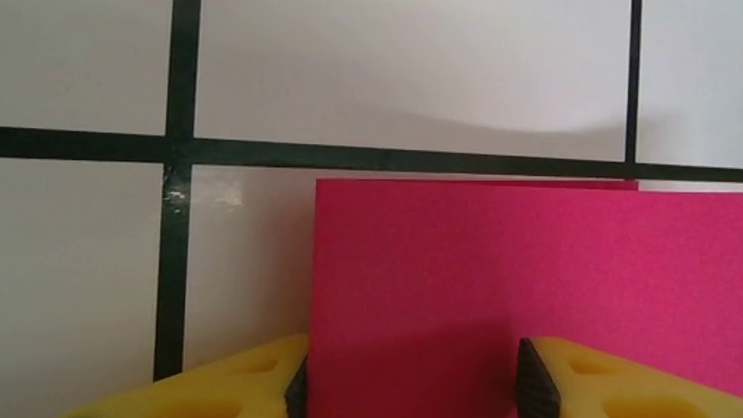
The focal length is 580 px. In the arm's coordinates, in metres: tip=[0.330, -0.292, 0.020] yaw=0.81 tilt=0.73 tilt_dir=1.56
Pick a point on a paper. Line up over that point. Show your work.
Paper: at (535, 281)
Spot straight below the gripper: (424, 363)
Offset right in the image ≈ 0.017 m
Offset up in the image ≈ 0.013 m
Image right, in the arm's axes = (cos(yaw), sin(yaw)) = (cos(0.81), sin(0.81)) = (0.689, 0.724)
Image up, in the arm's axes = (-sin(yaw), cos(yaw)) = (-0.724, 0.689)
Move = offset right × image right + offset up × image up = 0.017 × (0.689, 0.724) + 0.013 × (-0.724, 0.689) = (0.002, 0.021) m
Goal = tip + move = (0.330, -0.292) + (0.002, 0.021) = (0.332, -0.271) m
Distance to move = √(0.002² + 0.021²) = 0.021 m
Lined up before moving (within 0.02 m)? 0.021 ≥ 0.02, so no
